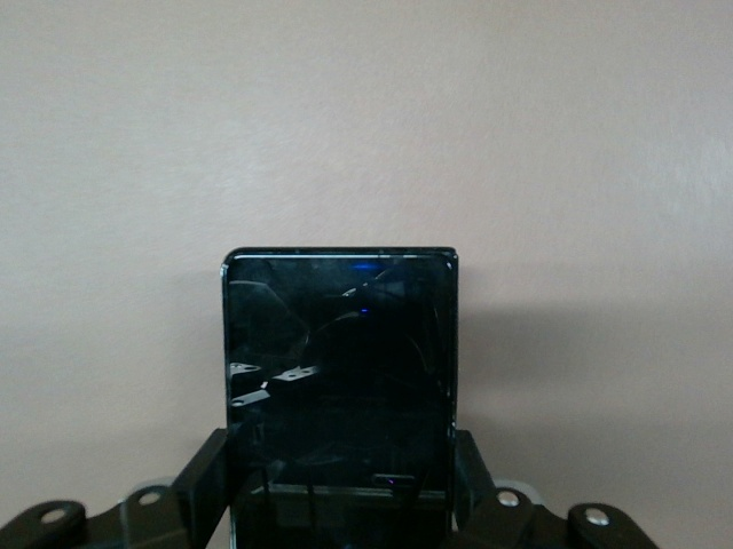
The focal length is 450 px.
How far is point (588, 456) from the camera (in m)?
0.188
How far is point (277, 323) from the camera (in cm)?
13.2
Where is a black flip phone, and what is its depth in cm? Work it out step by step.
Location: (339, 334)
Opposite edges: (227, 398), (455, 398)
Size in the image = 455 − 227 = 228 px
True size ≈ 6.9 cm
Depth = focal length × true size ÷ size in the image = 450 × 6.9 ÷ 228 = 13.6 cm
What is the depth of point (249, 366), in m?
0.133
